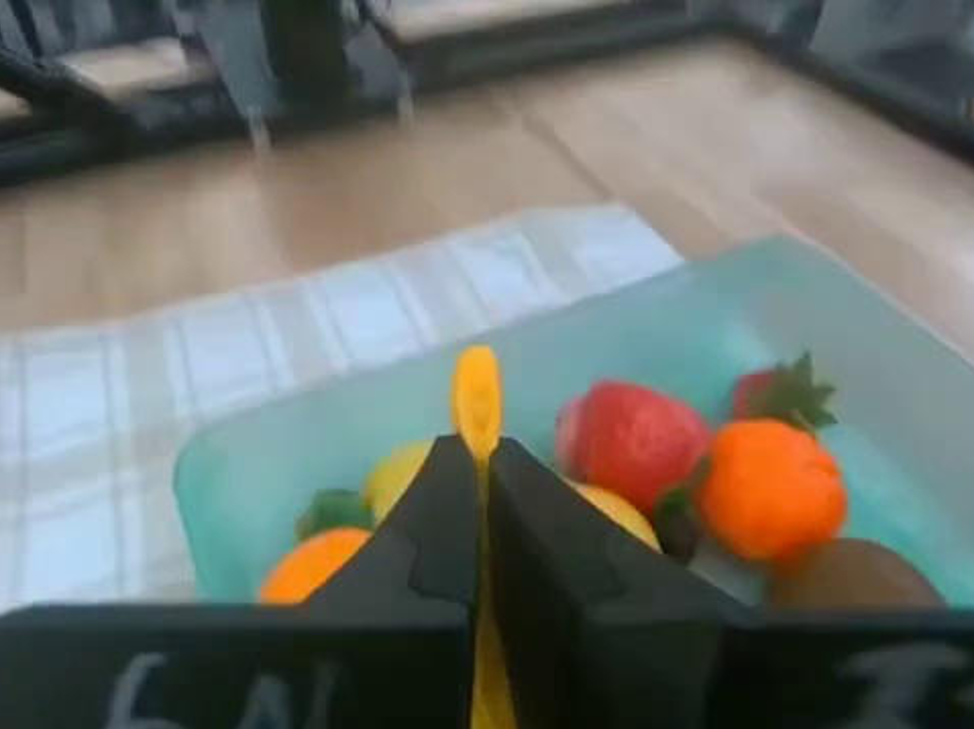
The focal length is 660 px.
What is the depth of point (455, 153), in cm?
44.4
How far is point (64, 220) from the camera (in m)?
0.399
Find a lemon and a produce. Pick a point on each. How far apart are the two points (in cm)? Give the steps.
Lemon: pixel (386, 471), depth ≈ 22.4 cm
Produce: pixel (630, 430), depth ≈ 22.3 cm
Offset across the image ≈ 8.4 cm
Depth offset = 22.4 - 22.3 = 0.1 cm
Distance = √(offset across the image² + depth offset²) = √(8.4² + 0.1²) = 8.4 cm
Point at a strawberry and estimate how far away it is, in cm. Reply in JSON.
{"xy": [779, 396], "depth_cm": 25.3}
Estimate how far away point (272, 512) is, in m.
0.240
